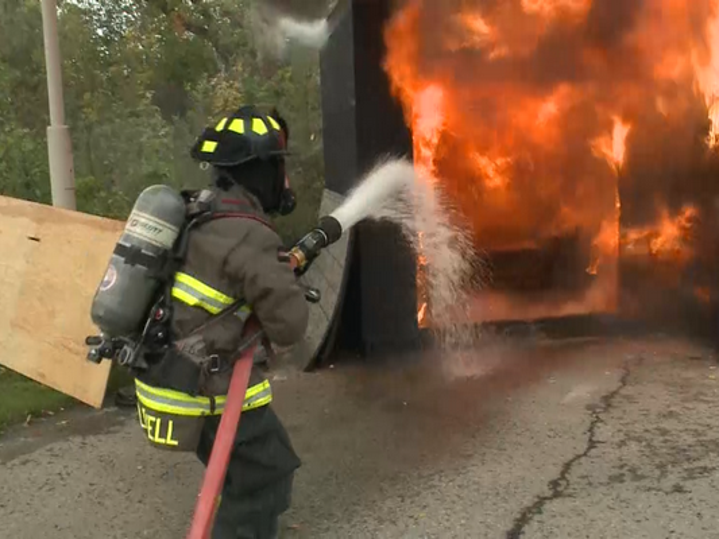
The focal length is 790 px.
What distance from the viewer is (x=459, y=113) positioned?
19.5 feet

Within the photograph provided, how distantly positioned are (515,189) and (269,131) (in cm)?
377

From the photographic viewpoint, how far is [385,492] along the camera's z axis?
381cm

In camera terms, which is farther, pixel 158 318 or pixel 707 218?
pixel 707 218

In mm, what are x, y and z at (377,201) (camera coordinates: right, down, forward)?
(110, -426, 4940)

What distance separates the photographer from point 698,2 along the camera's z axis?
5.73 metres

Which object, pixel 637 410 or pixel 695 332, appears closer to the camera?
pixel 637 410

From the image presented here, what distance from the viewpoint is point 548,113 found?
6.23 m

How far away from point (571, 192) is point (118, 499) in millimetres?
4223

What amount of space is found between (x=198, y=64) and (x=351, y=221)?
2917mm

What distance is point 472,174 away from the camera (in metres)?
6.11

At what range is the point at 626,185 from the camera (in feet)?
21.2

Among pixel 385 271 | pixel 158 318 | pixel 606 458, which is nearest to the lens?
pixel 158 318

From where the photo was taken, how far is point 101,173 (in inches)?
248

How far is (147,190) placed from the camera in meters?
2.74

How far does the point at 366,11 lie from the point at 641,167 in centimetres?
264

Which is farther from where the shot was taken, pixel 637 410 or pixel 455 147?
pixel 455 147

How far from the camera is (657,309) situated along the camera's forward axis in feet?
21.0

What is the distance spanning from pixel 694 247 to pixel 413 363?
238 centimetres

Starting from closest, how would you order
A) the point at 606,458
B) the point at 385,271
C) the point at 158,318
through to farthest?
the point at 158,318, the point at 606,458, the point at 385,271

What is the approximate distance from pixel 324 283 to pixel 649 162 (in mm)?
2866

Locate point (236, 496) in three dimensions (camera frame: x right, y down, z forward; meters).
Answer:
(-0.46, 0.85, 2.96)

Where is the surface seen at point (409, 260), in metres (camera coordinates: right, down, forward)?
(0.35, -0.06, 5.57)
